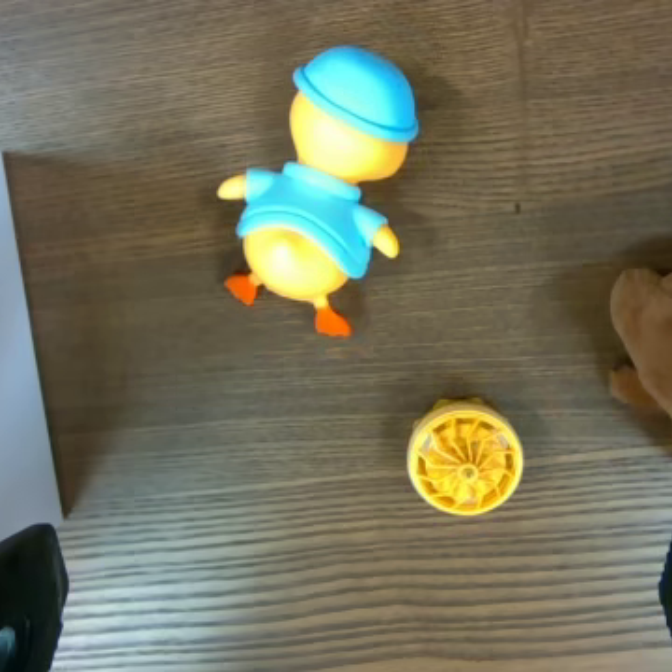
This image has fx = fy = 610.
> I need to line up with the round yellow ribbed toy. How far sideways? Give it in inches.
right by 1.7 inches
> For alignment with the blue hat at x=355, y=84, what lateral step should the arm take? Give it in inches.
left by 0.2 inches
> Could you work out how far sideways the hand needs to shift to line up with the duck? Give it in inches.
left by 0.9 inches
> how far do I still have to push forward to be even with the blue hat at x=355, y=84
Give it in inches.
around 7.0 inches
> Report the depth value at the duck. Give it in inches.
around 9.3 inches
